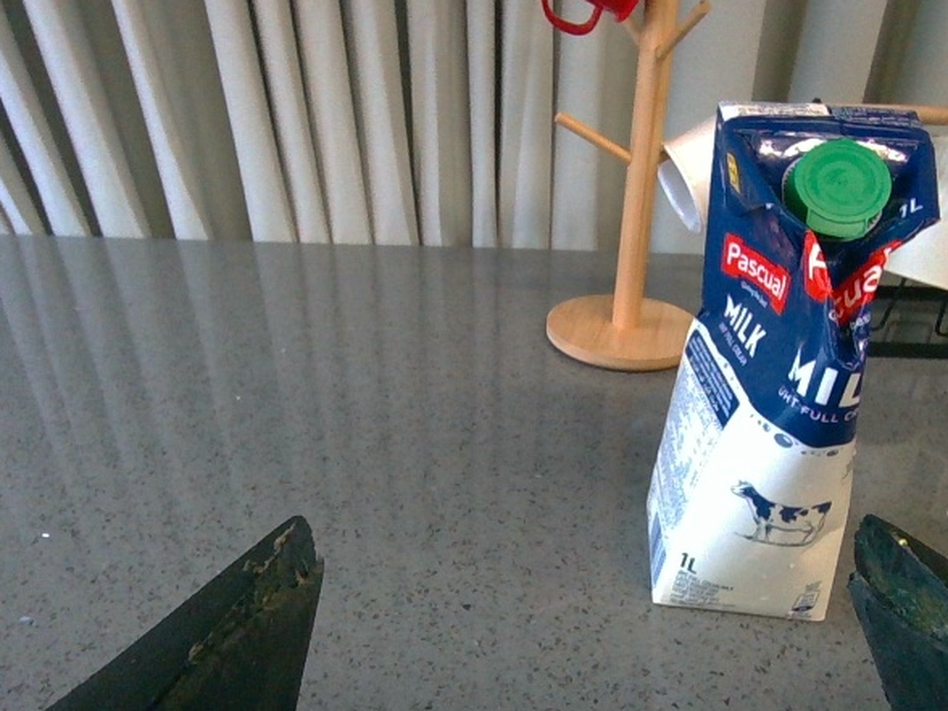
The green cap at column 840, row 182 right of the gripper? yes
How big a vertical shift, in the end effector's frame, aims the gripper at the green cap at column 840, row 182? up: 26 mm
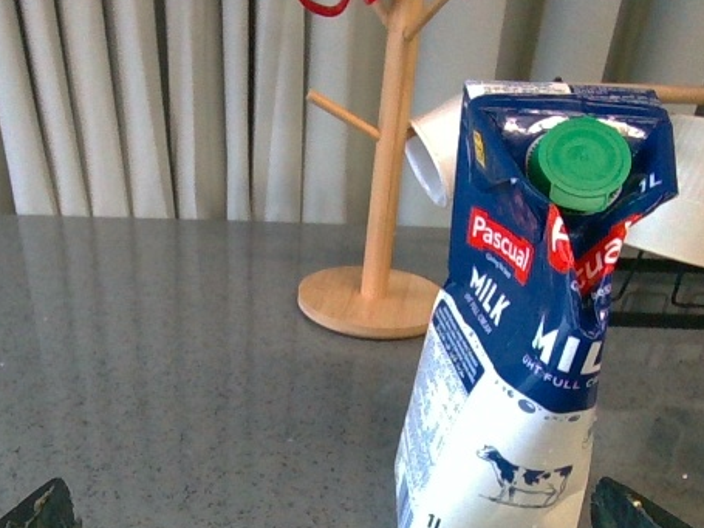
The green cap at column 580, row 161 right of the gripper? yes
How big a vertical shift, in the end effector's frame, aims the gripper at the green cap at column 580, row 161? up: 25 mm
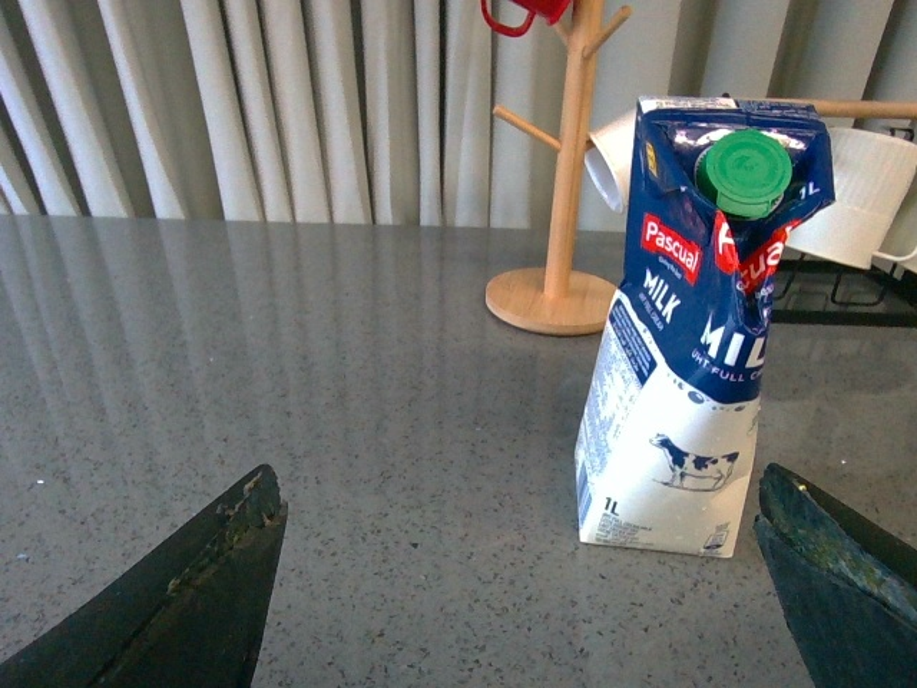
The green cap at column 747, row 168 right of the gripper? yes
How big a vertical shift, in the end effector's frame, aims the gripper at the green cap at column 747, row 168? up: 26 mm
